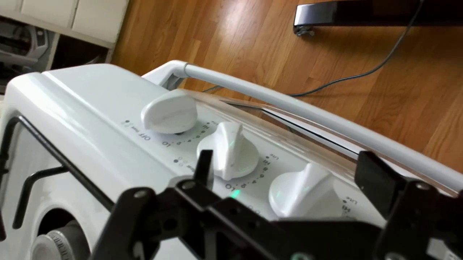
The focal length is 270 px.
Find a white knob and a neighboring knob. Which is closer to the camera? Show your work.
White knob: at (235, 160), depth ≈ 20.4 cm
Neighboring knob: at (302, 197), depth ≈ 17.0 cm
Comparison: 17.0 < 20.4
Closer to the camera: neighboring knob
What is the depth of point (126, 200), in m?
0.10
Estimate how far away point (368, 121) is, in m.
0.96
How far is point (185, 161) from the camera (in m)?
0.21
